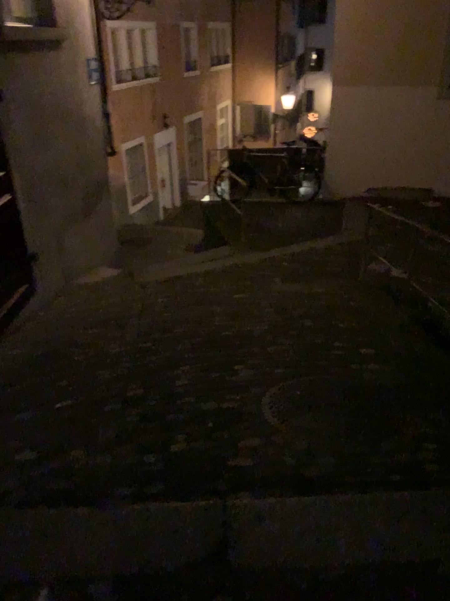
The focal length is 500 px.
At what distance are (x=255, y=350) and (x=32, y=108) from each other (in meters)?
2.96

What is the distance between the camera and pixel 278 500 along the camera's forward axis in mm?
1852

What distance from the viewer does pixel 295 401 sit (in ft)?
8.86

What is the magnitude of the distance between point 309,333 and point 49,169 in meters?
2.96

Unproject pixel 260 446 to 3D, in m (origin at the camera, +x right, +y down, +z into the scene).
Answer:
(0.16, 0.69, 2.29)

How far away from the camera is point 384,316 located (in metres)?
3.97

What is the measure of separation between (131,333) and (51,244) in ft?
5.03

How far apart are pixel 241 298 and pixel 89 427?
7.75 feet

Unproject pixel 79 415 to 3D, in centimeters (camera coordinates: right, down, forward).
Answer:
(-76, 64, 264)

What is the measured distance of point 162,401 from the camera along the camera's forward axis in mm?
2771

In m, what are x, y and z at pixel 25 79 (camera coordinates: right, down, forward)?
(-1.68, -1.81, 4.26)

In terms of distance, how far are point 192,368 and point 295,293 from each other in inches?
70.2

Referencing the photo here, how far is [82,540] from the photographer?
1686 millimetres

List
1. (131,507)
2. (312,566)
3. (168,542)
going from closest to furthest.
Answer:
(312,566) → (168,542) → (131,507)

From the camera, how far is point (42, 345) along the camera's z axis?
11.9ft

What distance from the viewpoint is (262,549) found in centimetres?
164

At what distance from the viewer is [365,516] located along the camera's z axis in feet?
5.72

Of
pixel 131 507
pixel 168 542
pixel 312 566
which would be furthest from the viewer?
pixel 131 507

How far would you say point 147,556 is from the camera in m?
1.62

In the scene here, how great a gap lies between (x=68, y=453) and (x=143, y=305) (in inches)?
92.7

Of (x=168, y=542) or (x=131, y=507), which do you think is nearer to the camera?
(x=168, y=542)

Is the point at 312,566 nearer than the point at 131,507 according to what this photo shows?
Yes
